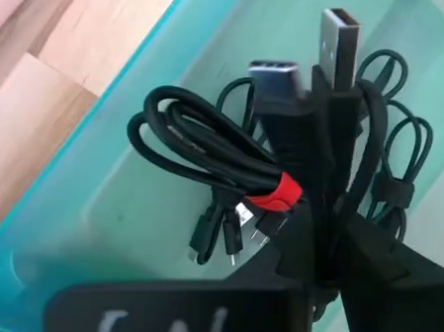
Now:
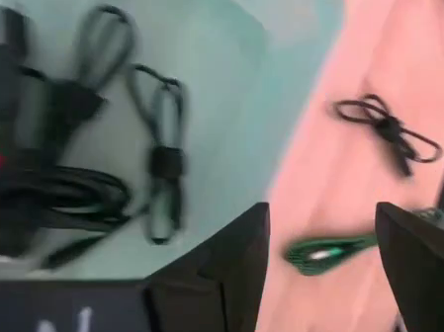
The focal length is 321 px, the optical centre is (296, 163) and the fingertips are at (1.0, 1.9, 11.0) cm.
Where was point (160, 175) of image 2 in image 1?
[383, 199]
